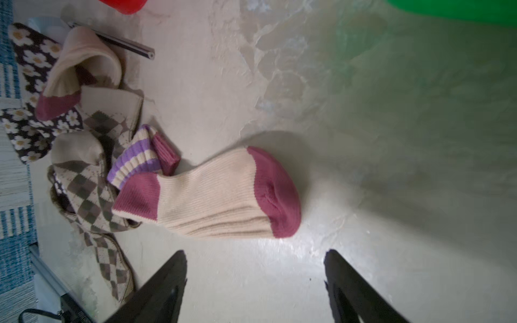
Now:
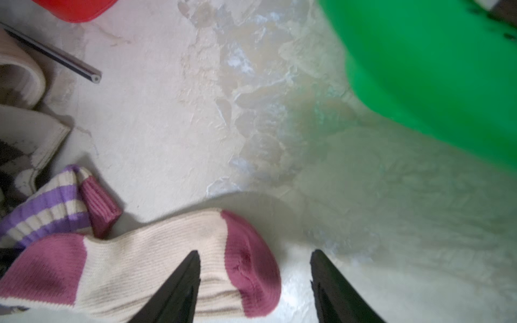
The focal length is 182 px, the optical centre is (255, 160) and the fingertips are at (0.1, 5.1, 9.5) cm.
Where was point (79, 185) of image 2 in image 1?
[151, 139]
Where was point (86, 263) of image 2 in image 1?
[160, 192]
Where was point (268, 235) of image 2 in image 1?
[293, 169]
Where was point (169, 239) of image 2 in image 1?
[212, 175]
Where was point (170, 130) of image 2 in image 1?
[206, 86]
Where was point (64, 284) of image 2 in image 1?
[149, 206]
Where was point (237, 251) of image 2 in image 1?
[264, 182]
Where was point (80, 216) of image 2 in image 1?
[154, 161]
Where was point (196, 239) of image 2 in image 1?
[231, 174]
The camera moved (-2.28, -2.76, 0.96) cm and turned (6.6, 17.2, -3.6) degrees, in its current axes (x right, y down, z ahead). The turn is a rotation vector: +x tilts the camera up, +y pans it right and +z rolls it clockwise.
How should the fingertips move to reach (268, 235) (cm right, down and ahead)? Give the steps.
Same point in image 1: (293, 169)
Lens distortion: small
Without the rotation = (293, 169) rotated by (-6.6, -17.2, 3.6) degrees = (237, 191)
Disparity in y = 191 − 235 = -44 px
Pixels from centre = 191 − 160 = 31 px
Depth = (focal length × move down − pixels from centre × move ahead) ÷ disparity = (182 × (-2.76) − 31 × 0.96) ÷ (-44) = (-502.32 − 29.76) ÷ (-44) = -532.08 ÷ (-44) = 12.1 cm
Right of the camera ≈ 0.9 cm
Down from the camera ≈ 4.7 cm
Offset = (right, down, depth) − fingertips = (0.9, 4.7, 12.1) − (0.1, 5.1, 9.5) = (0.8, -0.4, 2.6) cm
Would the fingertips close on that exact spot? no
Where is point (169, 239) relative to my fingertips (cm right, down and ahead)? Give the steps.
Same point in image 1: (212, 175)
Lens distortion: small, but non-square pixels can throw off triangulation
Depth ≈ 14.1 cm
Right of the camera ≈ -6.7 cm
Down from the camera ≈ 5.7 cm
Offset = (right, down, depth) − fingertips = (-6.7, 5.7, 14.1) − (0.1, 5.1, 9.5) = (-6.8, 0.6, 4.6) cm
Would the fingertips close on that exact spot? no
